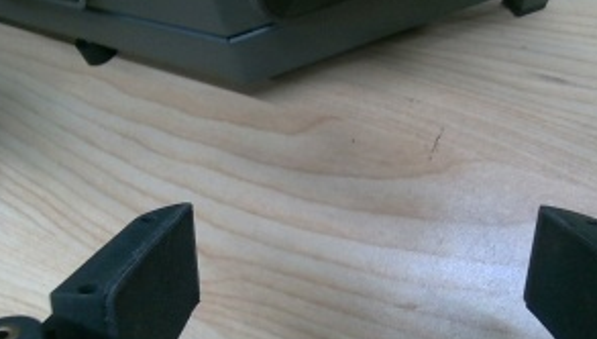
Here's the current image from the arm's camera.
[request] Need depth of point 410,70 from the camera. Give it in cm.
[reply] 17.5 cm.
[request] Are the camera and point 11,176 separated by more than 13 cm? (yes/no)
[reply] Yes.
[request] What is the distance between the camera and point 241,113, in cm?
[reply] 18.3 cm.
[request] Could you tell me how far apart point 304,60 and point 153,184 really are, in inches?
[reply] 2.9 in.
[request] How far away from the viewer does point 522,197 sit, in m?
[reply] 0.135 m.
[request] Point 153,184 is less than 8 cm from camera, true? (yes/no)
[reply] No.
